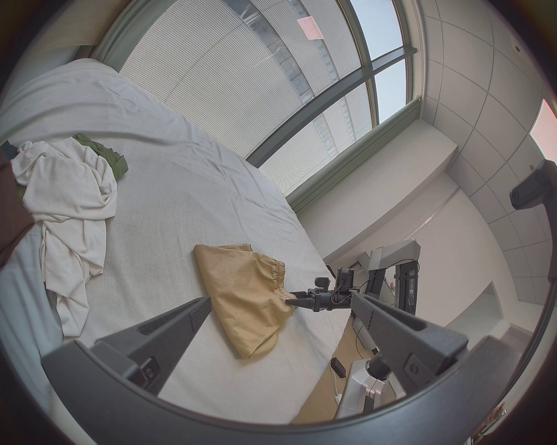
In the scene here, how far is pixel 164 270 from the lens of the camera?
9.10 inches

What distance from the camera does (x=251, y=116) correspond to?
1124mm

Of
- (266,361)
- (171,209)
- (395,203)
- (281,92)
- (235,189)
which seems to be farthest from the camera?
(395,203)

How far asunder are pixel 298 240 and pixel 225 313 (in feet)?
2.584

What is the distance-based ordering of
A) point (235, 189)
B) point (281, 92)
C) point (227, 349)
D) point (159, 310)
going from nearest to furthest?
point (159, 310)
point (227, 349)
point (235, 189)
point (281, 92)

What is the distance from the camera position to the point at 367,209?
5.992ft

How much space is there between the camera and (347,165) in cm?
187.3

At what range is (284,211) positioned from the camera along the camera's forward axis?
1179 mm

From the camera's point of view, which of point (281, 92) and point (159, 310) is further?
point (281, 92)

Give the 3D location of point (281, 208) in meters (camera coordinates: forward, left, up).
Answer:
(1.191, -0.025, 0.119)

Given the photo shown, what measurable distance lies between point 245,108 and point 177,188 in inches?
42.56

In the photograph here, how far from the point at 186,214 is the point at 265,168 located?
1.317 m

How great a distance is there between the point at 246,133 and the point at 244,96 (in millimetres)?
336

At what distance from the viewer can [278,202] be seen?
1.210 metres

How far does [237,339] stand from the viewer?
0.231m

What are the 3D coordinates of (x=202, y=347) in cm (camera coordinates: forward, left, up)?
(19.3, 13.1, -21.3)

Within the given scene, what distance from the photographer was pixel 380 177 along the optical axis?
1.797 metres

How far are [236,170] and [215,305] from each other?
820 millimetres

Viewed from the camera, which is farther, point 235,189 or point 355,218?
point 355,218

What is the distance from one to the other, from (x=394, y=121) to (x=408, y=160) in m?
0.590

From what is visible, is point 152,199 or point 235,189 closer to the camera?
point 152,199

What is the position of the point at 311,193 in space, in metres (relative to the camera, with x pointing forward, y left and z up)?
(2.000, -0.440, 0.404)

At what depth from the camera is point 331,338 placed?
0.518m
